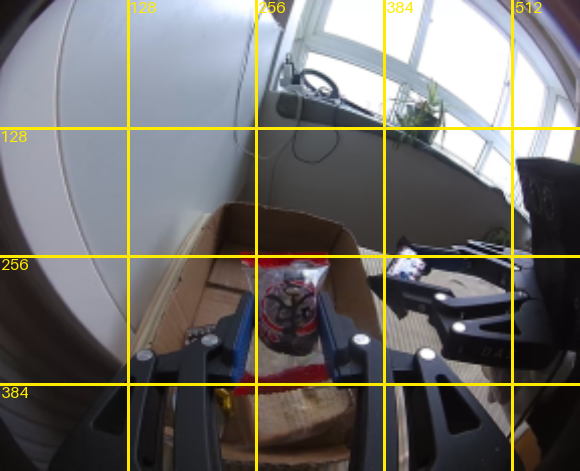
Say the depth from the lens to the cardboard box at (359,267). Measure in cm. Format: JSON {"result_cm": 23.6}
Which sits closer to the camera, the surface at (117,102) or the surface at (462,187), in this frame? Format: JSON {"result": "surface at (117,102)"}
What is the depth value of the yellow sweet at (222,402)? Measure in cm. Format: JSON {"result_cm": 12.7}
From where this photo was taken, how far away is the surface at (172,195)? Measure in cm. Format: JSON {"result_cm": 22.6}
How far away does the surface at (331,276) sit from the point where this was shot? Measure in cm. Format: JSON {"result_cm": 29.1}
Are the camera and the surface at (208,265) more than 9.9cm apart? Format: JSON {"result": true}
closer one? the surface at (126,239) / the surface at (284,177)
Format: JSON {"result": "surface at (126,239)"}
